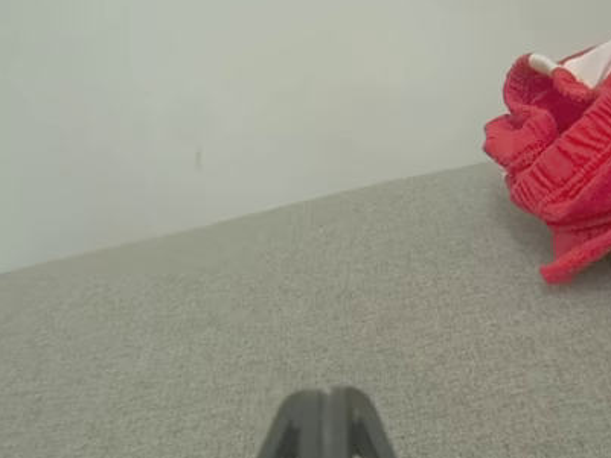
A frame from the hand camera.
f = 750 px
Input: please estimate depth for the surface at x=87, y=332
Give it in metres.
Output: 0.358m
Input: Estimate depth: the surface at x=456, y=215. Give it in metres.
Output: 0.386m
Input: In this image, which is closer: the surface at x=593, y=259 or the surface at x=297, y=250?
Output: the surface at x=593, y=259
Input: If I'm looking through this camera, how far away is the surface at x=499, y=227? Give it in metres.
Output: 0.363m
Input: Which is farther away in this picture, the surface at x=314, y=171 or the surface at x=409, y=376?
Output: the surface at x=314, y=171
